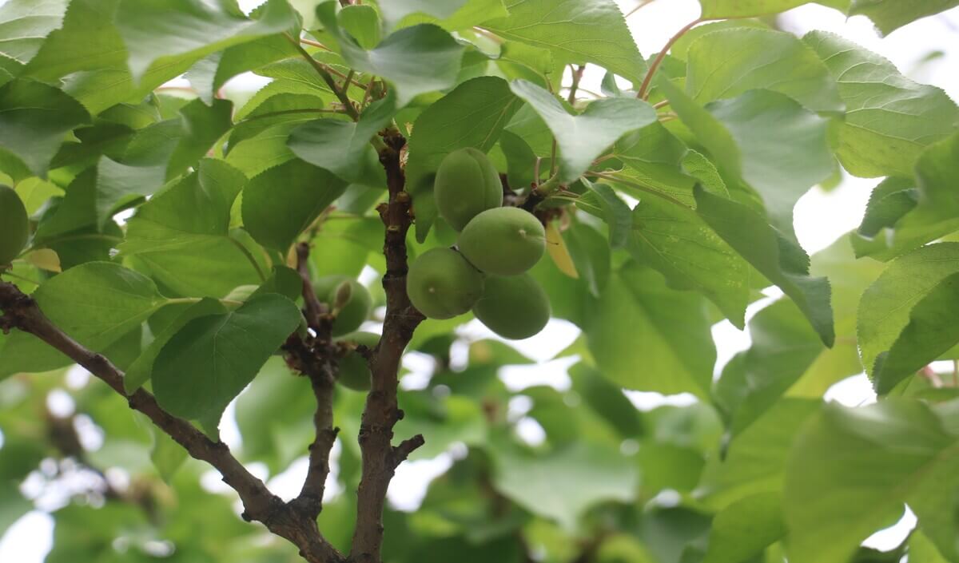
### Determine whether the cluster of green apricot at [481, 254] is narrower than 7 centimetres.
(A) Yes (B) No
(A)

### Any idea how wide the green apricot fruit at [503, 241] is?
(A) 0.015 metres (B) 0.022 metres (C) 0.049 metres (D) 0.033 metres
(D)

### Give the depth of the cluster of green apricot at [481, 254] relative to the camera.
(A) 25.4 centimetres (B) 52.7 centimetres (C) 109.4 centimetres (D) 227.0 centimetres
(B)

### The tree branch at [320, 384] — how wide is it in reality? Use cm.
0.8 centimetres.

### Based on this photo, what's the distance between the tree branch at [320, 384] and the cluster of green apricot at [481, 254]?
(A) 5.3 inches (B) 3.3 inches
(A)

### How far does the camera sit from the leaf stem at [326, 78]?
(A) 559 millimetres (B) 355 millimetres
(A)

